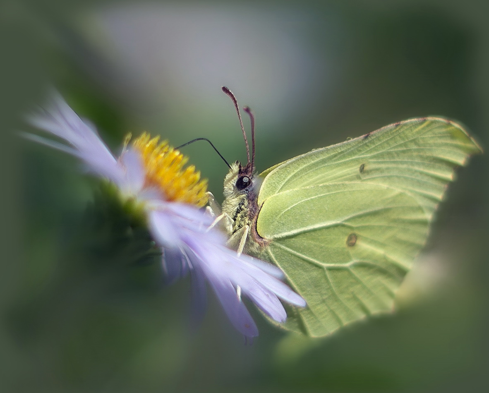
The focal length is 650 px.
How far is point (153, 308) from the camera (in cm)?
9.6
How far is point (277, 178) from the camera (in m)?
0.087
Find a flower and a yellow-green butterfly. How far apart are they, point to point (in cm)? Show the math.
Flower: pixel (174, 217), depth ≈ 7.5 cm
Yellow-green butterfly: pixel (344, 214), depth ≈ 9.0 cm
Difference in the image plane ≈ 2.2 cm
Depth difference = 9.0 - 7.5 = 1.5 cm
Straight-line distance = sqrt(difference in the image plane^2 + depth difference^2) = sqrt(2.2^2 + 1.5^2) = 2.7 cm
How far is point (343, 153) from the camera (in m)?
0.088
